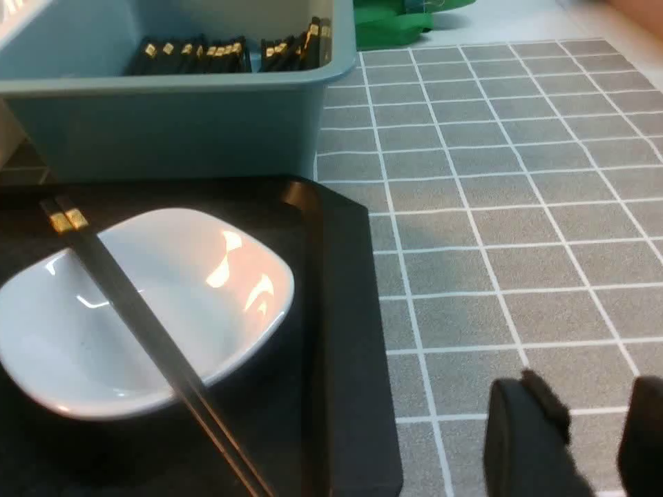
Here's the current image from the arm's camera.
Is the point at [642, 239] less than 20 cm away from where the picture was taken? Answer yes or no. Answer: no
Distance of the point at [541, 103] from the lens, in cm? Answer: 52.1 cm
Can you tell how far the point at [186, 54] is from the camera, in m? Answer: 0.575 m
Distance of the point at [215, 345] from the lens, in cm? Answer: 30.8 cm
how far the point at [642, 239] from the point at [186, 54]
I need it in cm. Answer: 41.3 cm
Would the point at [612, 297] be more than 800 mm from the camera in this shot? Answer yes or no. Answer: no
